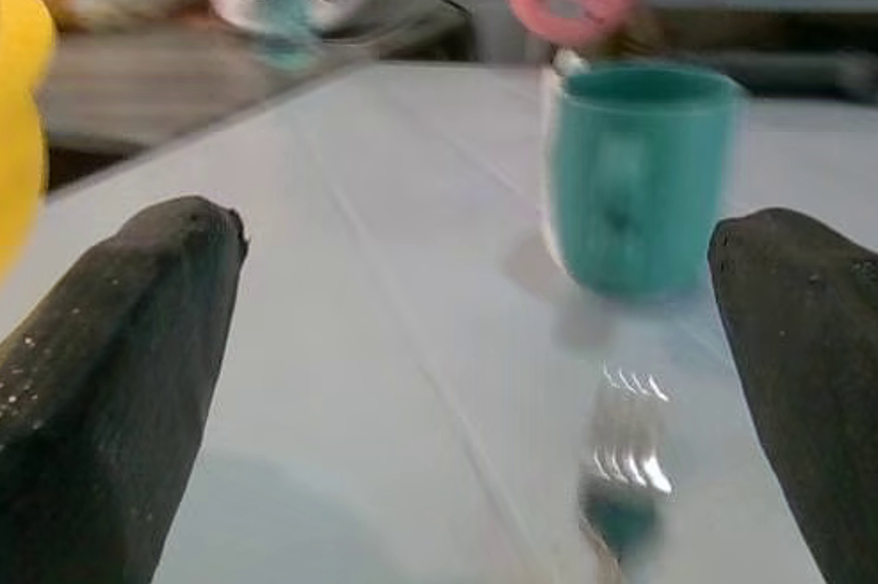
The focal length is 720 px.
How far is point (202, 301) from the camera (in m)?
0.085
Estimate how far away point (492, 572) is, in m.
0.198
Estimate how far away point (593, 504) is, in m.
0.217
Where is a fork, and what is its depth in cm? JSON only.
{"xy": [624, 483], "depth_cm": 22.6}
